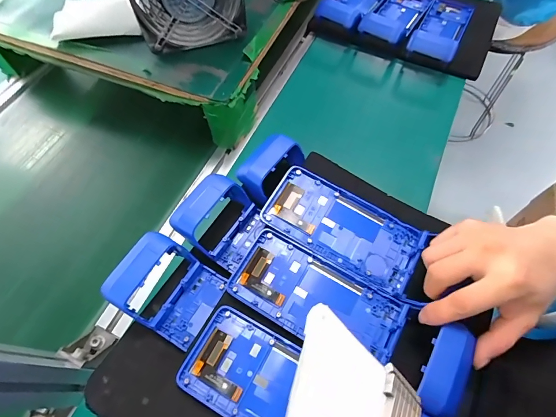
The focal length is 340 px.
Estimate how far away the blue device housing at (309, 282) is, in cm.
33.4
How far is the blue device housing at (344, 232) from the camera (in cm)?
36.7
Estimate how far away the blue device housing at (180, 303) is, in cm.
34.7
